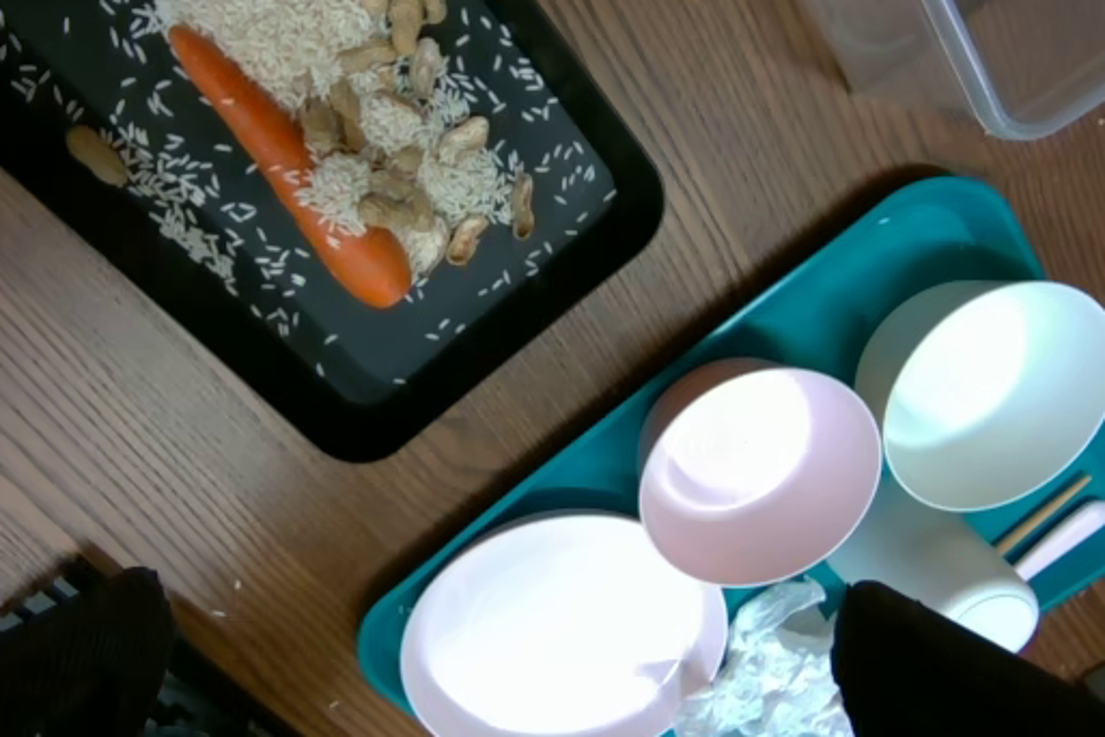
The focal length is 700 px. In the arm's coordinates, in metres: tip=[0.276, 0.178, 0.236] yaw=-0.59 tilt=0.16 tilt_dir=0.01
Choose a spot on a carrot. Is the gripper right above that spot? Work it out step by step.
Carrot: pixel (365, 259)
Going straight down, the gripper lands at: (432, 247)
Offset right in the image ~ -0.029 m
Offset up in the image ~ 0.000 m
Image right, in the arm's axes = (cos(yaw), sin(yaw)) = (cos(-0.59), sin(-0.59)) = (0.831, -0.556)
Image up, in the arm's axes = (-sin(yaw), cos(yaw)) = (0.556, 0.831)
Move = offset right * image right + offset up * image up = -0.029 * (0.831, -0.556) + 0.000 * (0.556, 0.831) = (-0.024, 0.016) m
Goal = tip + move = (0.276, 0.178) + (-0.024, 0.016) = (0.252, 0.194) m
Distance to move = sqrt((-0.024)**2 + 0.016**2) = 0.029 m
Lined up (within 0.02 m)? 0.029 >= 0.02, so no
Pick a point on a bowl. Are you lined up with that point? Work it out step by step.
Bowl: pixel (757, 434)
Going straight down, the gripper lands at: (432, 247)
Offset right in the image ~ 0.169 m
Offset up in the image ~ -0.102 m
Image right, in the arm's axes = (cos(yaw), sin(yaw)) = (cos(-0.59), sin(-0.59)) = (0.831, -0.556)
Image up, in the arm's axes = (-sin(yaw), cos(yaw)) = (0.556, 0.831)
Move = offset right * image right + offset up * image up = 0.169 * (0.831, -0.556) + (-0.102) * (0.556, 0.831) = (0.084, -0.179) m
Goal = tip + move = (0.276, 0.178) + (0.084, -0.179) = (0.360, -0.001) m
Distance to move = sqrt(0.084**2 + (-0.179)**2) = 0.198 m
Lined up (within 0.02 m)? 0.198 >= 0.02, so no
